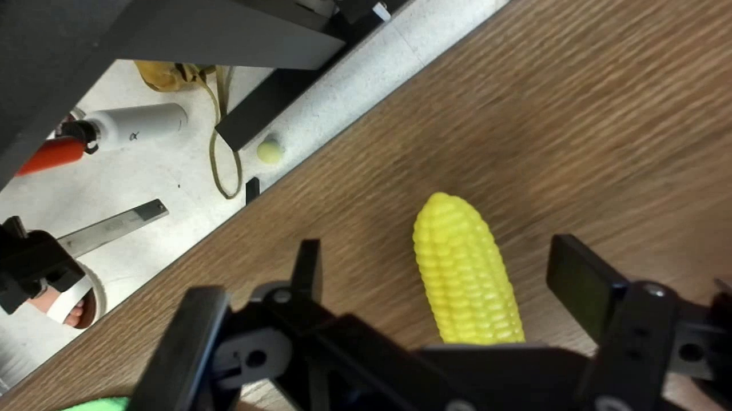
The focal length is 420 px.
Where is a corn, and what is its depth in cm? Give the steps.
Location: (469, 287)
Endpoints: (423, 283), (502, 260)
Apparent size = √((502 − 423)² + (283 − 260)²) = 82 px
Actual size ≈ 3.6 cm
Depth = focal length × actual size / apparent size = 420 × 3.6 / 82 = 18.4 cm
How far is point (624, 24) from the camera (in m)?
0.152
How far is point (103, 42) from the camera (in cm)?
15.2
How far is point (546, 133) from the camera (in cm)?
16.9
